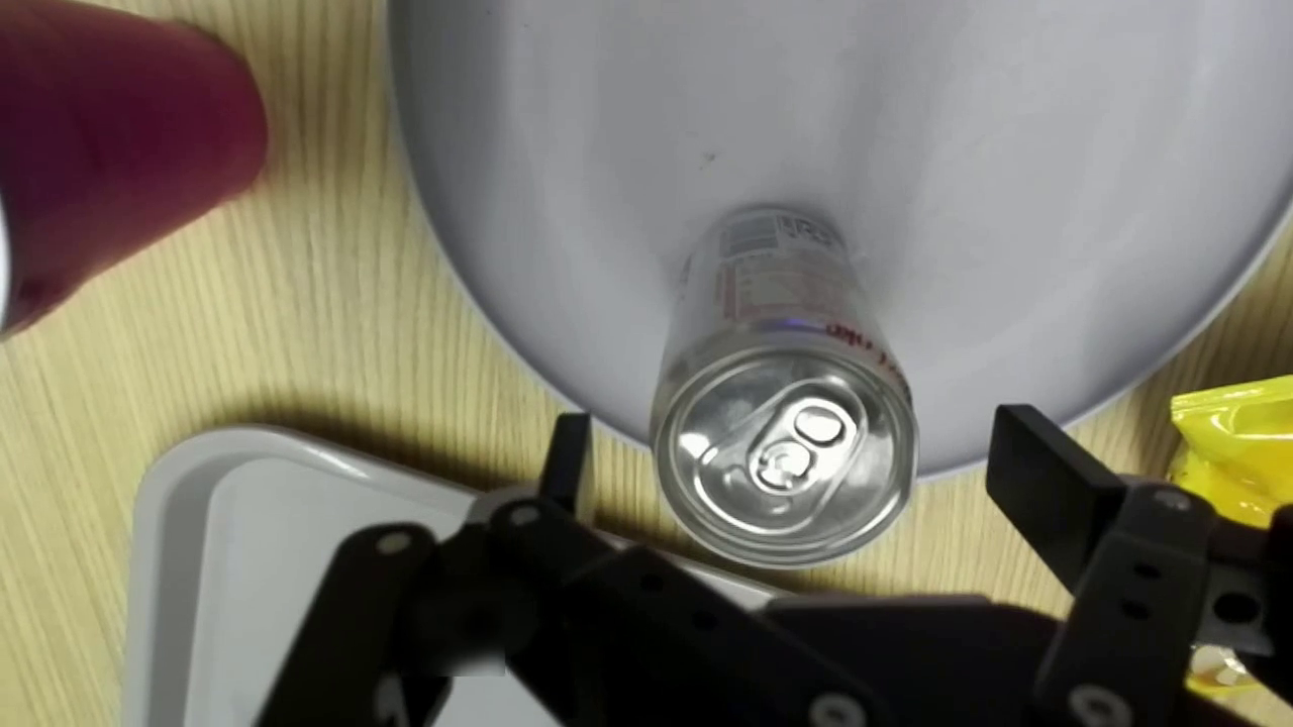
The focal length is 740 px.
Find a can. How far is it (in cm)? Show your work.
Pixel: (783, 405)
Endpoints: (651, 444), (881, 342)
Size in the image = sqrt((881 - 651)**2 + (444 - 342)**2) = 252 px
Actual size ~ 5.2 cm
Distance = focal length * actual size / size in the image = 740 * 5.2 / 252 = 15.3 cm
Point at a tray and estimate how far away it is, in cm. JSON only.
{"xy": [257, 551], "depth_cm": 29.4}
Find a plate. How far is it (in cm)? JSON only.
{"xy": [606, 150], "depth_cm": 22.9}
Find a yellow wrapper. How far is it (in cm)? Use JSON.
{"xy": [1238, 438], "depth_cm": 21.8}
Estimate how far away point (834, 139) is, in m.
0.222
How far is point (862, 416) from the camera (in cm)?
14.5
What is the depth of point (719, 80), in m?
0.219
